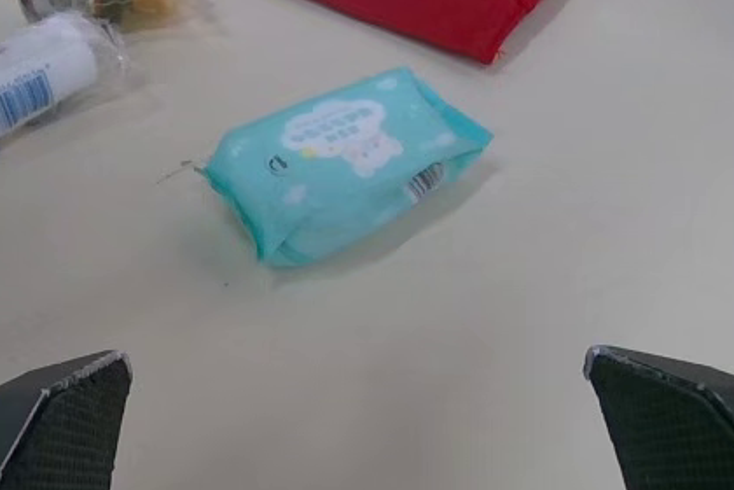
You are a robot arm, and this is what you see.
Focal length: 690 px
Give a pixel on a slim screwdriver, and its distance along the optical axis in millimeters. There isn't a slim screwdriver in this view.
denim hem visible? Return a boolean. False
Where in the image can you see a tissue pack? column 346, row 158
